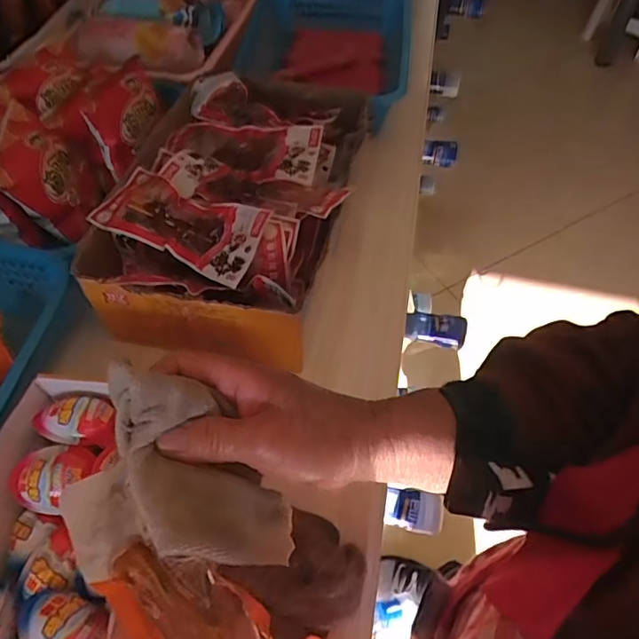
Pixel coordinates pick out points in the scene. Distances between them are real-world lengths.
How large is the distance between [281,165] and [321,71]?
432 mm

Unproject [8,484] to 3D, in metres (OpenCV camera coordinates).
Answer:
(-0.256, 0.136, 0.436)

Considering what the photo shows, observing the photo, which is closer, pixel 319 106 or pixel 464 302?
pixel 319 106

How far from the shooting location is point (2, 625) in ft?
1.22

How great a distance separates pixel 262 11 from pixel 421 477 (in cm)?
89.6

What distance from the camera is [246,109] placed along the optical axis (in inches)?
25.39

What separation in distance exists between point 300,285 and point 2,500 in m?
0.33

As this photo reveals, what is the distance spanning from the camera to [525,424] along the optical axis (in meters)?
0.32

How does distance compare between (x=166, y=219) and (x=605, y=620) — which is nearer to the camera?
(x=605, y=620)

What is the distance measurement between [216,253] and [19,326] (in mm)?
244

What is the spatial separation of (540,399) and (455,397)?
0.165 feet

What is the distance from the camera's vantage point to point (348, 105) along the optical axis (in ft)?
2.26

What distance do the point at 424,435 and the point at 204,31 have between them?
730 millimetres

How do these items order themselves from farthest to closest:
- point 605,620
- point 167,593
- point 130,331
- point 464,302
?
point 464,302 > point 130,331 > point 167,593 > point 605,620

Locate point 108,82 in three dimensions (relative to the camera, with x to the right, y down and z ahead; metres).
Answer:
(-0.244, -0.274, 0.613)

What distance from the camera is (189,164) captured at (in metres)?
0.58

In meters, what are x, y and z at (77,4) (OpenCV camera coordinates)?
(-0.376, -0.489, 0.824)

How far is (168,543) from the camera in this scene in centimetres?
25.6

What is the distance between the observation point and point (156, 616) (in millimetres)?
260

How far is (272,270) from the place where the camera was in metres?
0.52

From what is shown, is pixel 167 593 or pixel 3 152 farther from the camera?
pixel 3 152

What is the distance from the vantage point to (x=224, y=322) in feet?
1.67

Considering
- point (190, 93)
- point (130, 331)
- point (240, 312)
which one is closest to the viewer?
point (240, 312)
